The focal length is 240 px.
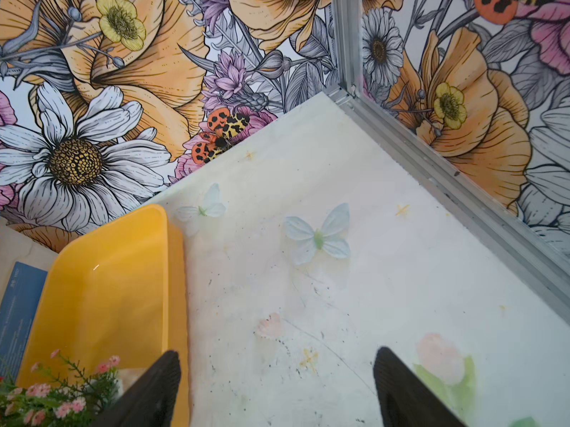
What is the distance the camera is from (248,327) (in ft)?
1.08

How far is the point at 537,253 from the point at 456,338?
158 millimetres

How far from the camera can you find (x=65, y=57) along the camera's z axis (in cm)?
35.7

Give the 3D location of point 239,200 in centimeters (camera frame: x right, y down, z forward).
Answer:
(-8.8, -2.3, 45.6)

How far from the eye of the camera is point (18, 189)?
0.44 m

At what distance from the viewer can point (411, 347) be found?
27.1 centimetres

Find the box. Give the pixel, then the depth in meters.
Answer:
(104,288), 0.437 meters

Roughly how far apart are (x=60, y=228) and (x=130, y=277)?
266mm

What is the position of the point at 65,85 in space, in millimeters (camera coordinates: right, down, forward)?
(-354, -193, 376)

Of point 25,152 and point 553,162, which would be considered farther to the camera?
point 25,152

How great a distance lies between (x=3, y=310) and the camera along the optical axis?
12.92 inches

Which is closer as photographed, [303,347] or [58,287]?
[303,347]

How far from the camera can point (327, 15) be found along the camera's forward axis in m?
0.47

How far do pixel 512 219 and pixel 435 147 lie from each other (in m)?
0.15

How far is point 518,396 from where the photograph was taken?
0.757 ft

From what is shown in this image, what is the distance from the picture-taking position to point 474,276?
0.947ft

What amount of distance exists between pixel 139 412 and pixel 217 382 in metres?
0.29

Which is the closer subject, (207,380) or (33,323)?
(207,380)
